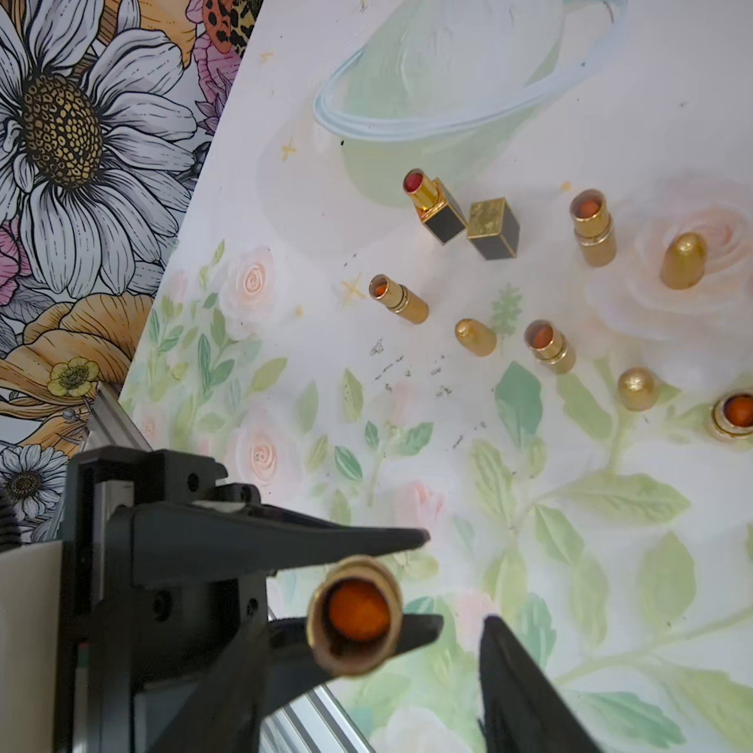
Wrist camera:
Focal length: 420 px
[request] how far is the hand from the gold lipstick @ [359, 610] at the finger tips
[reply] 1.9 cm
